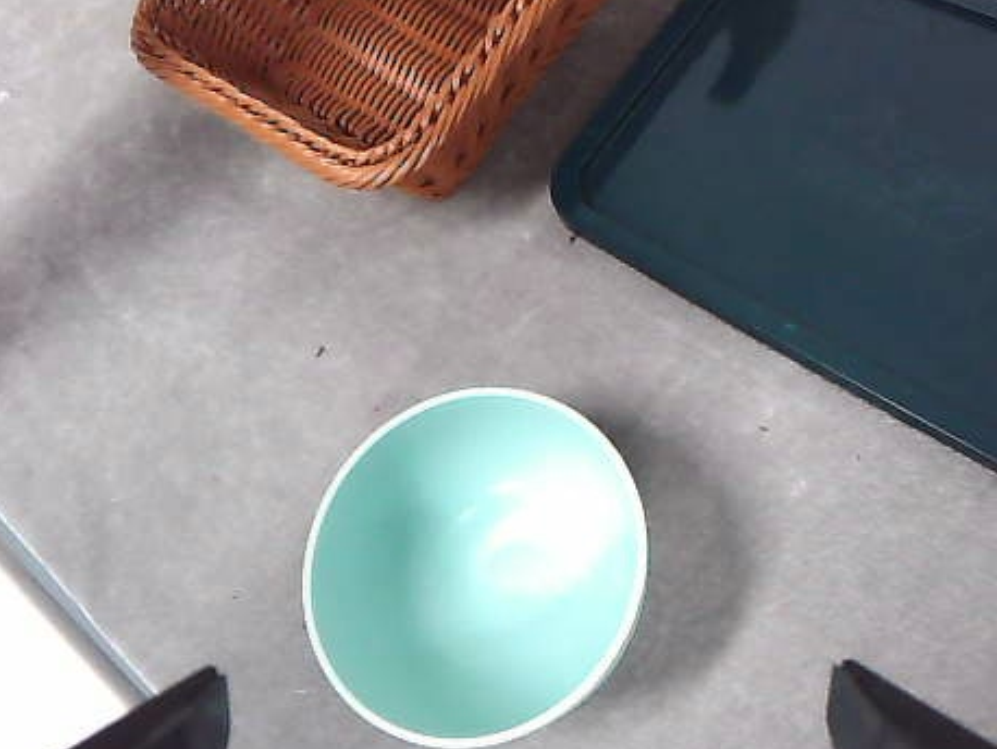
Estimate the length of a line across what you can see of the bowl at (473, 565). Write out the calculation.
Actual size ≈ 12.1 cm
Opposite edges: (475, 388), (475, 747)
Size in the image = 747 − 388 = 359 px
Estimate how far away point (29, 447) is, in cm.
47.0
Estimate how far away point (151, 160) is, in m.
0.510
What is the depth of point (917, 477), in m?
0.336
